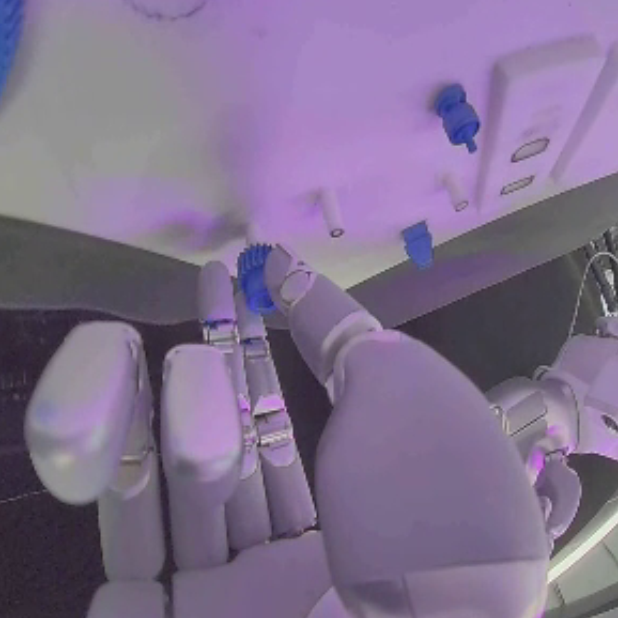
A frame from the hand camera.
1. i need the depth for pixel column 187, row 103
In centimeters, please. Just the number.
7.7
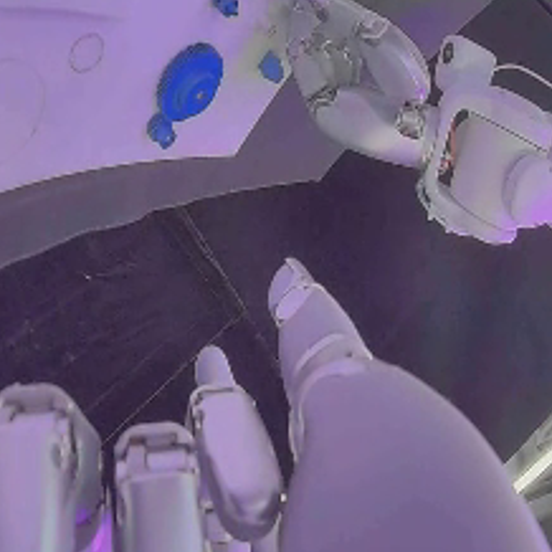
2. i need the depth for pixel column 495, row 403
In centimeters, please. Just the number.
102.4
